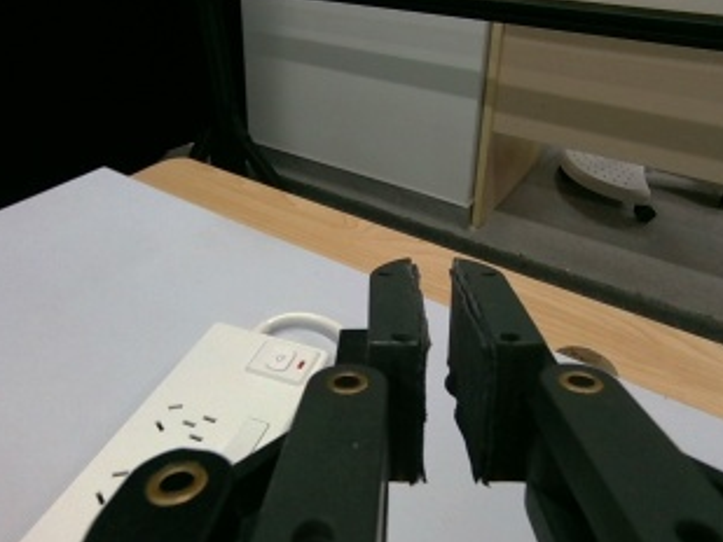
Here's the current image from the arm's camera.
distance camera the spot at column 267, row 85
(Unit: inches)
~68.6 in.
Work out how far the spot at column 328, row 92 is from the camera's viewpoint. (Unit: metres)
~1.621 m.
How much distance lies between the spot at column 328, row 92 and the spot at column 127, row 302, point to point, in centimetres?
~135.5 cm.
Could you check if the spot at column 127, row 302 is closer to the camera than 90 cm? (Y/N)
Y.
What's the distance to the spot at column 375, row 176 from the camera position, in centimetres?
~170.1 cm.
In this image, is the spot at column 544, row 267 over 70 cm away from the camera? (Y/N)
Y.
